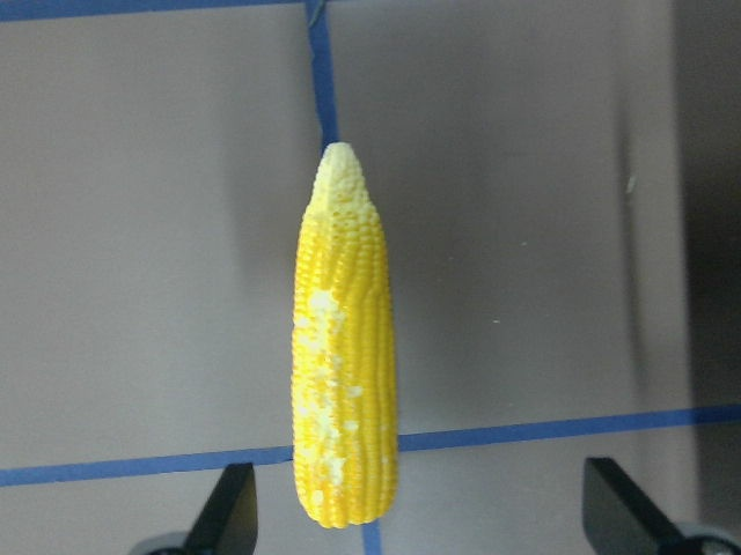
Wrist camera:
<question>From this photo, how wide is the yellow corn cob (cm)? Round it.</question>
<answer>5</answer>
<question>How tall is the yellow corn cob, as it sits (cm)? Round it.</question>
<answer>5</answer>
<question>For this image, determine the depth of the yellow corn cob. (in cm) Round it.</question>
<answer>24</answer>
